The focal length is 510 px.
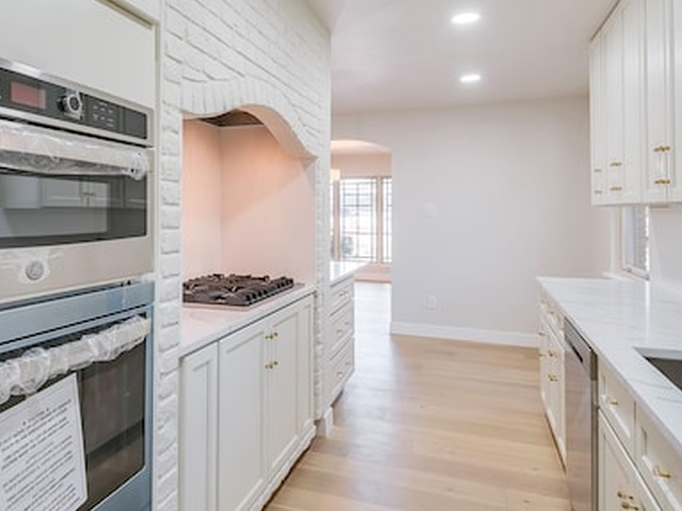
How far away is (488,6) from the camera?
9.49 feet

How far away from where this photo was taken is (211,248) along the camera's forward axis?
2.94 metres

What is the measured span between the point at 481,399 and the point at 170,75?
3383mm

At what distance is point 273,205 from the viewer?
2993 mm

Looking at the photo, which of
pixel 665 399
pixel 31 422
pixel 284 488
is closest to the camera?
pixel 31 422

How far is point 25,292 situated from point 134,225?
0.36 meters

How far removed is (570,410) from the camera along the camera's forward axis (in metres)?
2.54

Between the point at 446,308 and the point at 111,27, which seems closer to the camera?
the point at 111,27

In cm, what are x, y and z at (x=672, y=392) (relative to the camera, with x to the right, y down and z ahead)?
(86, 35, 149)

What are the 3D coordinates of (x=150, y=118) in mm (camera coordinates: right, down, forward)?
(-509, -366, 1274)

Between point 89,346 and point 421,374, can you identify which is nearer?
point 89,346

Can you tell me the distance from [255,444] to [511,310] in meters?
4.00

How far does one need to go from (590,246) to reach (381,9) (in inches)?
143

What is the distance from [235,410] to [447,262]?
4092 millimetres

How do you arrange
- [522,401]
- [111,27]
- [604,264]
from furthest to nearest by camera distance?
[604,264], [522,401], [111,27]

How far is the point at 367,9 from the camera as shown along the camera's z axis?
9.36ft

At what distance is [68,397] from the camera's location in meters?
1.02

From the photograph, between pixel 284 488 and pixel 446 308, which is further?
pixel 446 308

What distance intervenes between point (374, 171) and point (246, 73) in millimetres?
8119

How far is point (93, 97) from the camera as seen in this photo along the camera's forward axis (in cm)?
105

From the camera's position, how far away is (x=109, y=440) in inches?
46.2

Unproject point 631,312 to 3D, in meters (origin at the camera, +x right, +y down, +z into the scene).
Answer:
(1.34, 0.26, 2.60)

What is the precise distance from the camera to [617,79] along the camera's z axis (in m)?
2.97
